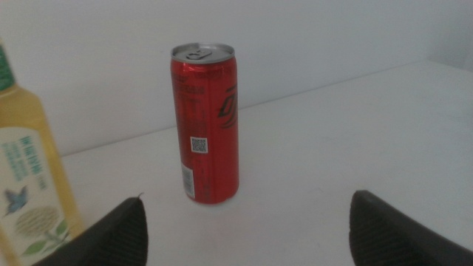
Check whether the yellow tea bottle near x=40, y=217 sits less than 28 cm away from the jaw tips. Answer yes or no. Answer: yes
I'd like to know the vertical offset, gripper frame, from my fingers' line to the red can near x=202, y=62. [cm] Number only. Positive means up. Answer: 2.8
how far ahead of the gripper tips is the red can near x=202, y=62 along its axis
[cm] Number only. Answer: 15.3
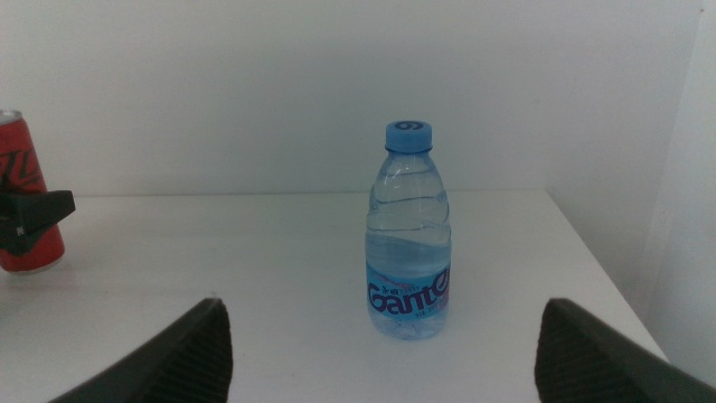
Check whether the blue cap near x=408, y=133 sits less than 10 cm away from the jaw tips. Answer yes or no. Answer: no
how far ahead of the gripper tips is the bottle near x=408, y=244 along its axis
[cm] Number only. Answer: 22.6
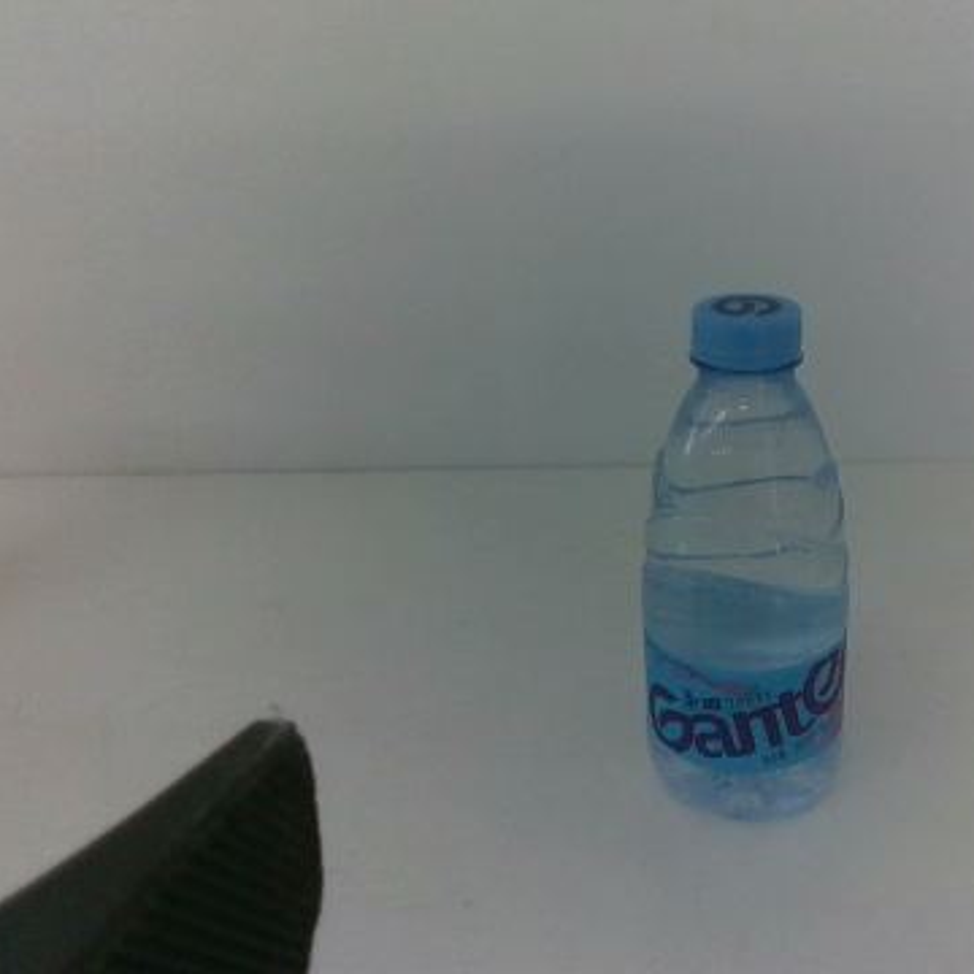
Check whether the bottle near x=742, y=531 sits less than 50 cm away from the jaw tips. Answer yes or no. Answer: yes
how far ahead of the gripper tips is the blue cap near x=742, y=323 along its axis
[cm] Number only. Answer: 23.2
